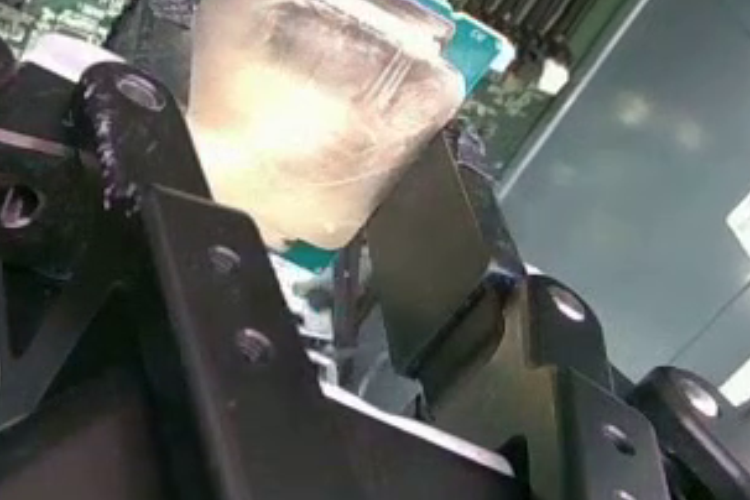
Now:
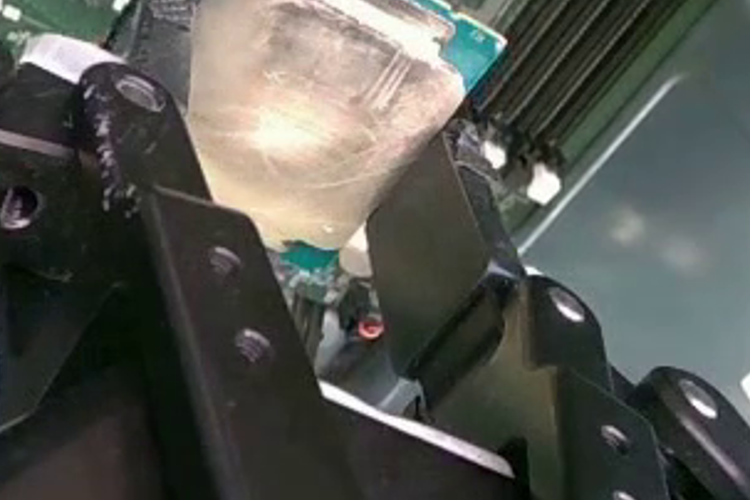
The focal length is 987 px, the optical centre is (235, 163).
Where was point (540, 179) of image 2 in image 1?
[550, 72]
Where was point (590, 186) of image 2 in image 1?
[596, 79]
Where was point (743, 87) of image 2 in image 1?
out of view
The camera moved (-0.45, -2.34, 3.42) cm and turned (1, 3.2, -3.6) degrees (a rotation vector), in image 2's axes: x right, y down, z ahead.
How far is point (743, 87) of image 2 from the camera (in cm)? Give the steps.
Match in image 1: out of view, so can't triangulate
Depth ≈ 25.5 cm
